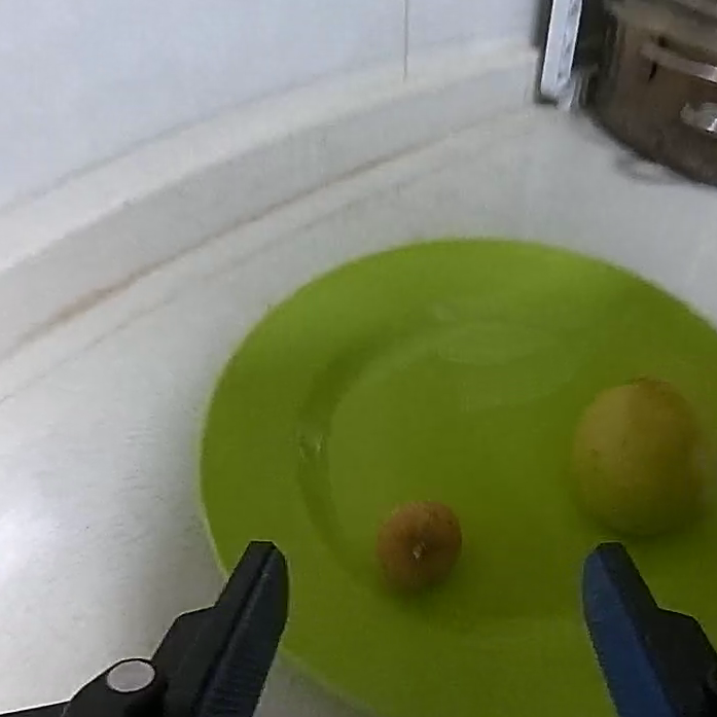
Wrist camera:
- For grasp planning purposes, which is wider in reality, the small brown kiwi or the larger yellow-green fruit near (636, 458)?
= larger yellow-green fruit
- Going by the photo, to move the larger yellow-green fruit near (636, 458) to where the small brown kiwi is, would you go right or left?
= left
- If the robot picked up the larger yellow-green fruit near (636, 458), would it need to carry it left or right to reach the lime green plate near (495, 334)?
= left
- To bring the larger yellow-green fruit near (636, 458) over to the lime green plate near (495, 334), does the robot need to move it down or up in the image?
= up
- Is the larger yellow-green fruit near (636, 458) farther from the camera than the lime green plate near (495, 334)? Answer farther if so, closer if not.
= closer
